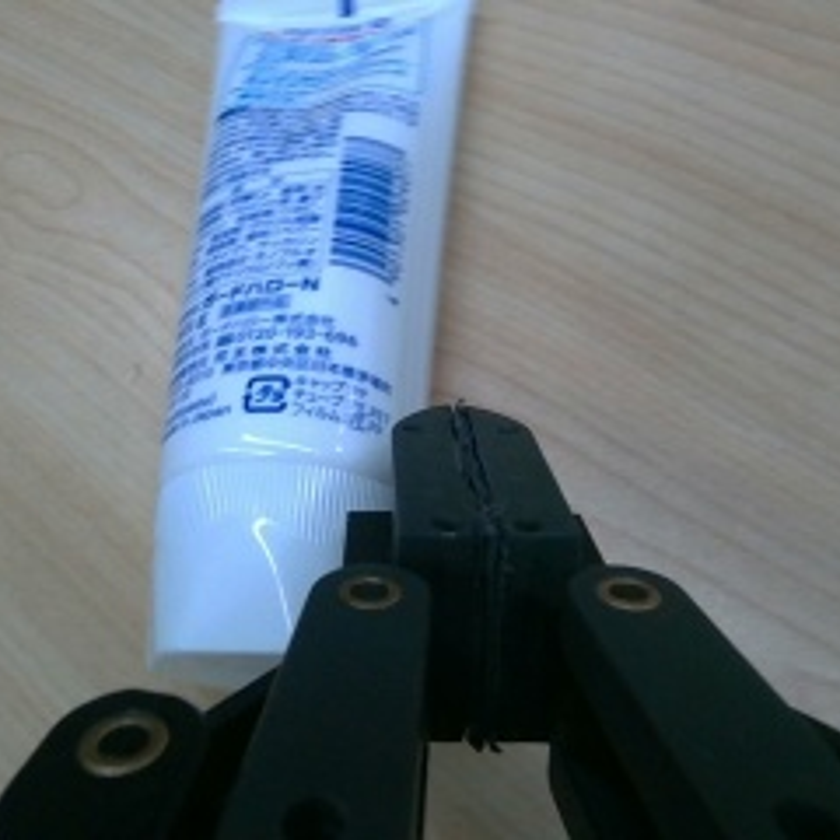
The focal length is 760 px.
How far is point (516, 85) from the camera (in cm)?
17.0
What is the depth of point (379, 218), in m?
0.14
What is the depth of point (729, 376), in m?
0.14
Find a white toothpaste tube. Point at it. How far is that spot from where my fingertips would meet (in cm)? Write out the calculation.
Where the fingertips would meet: pixel (450, 463), depth ≈ 11.2 cm
White toothpaste tube: pixel (313, 292), depth ≈ 12.7 cm
Ahead = object depth - fingertip depth = 12.7 - 11.2 = 1.5 cm
Right of the fingertips ≈ -2.2 cm
Down from the fingertips ≈ -2.8 cm
Straight-line distance = sqrt(ahead^2 + right^2 + down^2) = sqrt(1.5^2 + (-2.2)^2 + (-2.8)^2) = 3.9 cm
